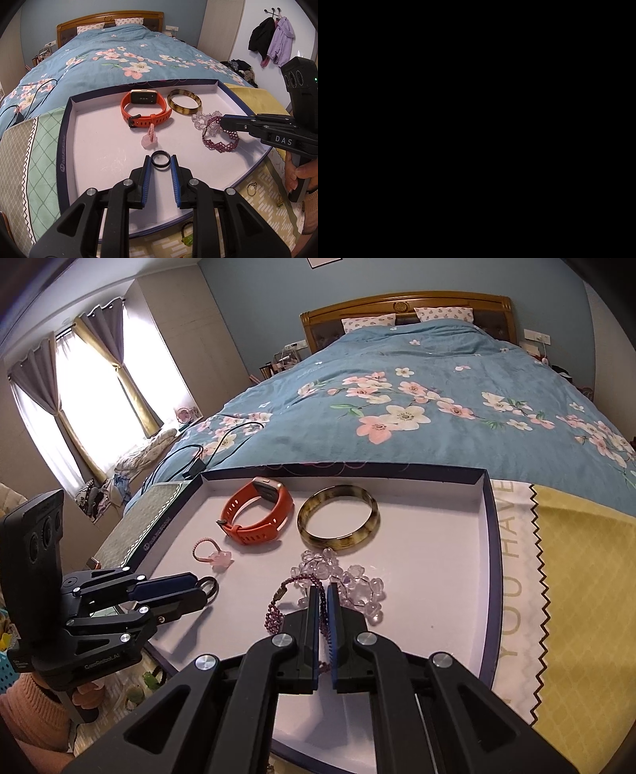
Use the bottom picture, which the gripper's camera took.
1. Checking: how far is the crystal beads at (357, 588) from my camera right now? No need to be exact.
It's roughly 5 inches from the lens.
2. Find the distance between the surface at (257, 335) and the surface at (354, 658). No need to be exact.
I'd say 114 inches.
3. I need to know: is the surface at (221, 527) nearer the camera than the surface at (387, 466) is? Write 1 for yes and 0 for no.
0
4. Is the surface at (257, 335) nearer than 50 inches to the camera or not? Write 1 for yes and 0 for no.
0
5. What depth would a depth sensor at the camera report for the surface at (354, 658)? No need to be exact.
3 inches from the camera.
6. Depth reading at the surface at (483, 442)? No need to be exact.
Close to 12 inches.
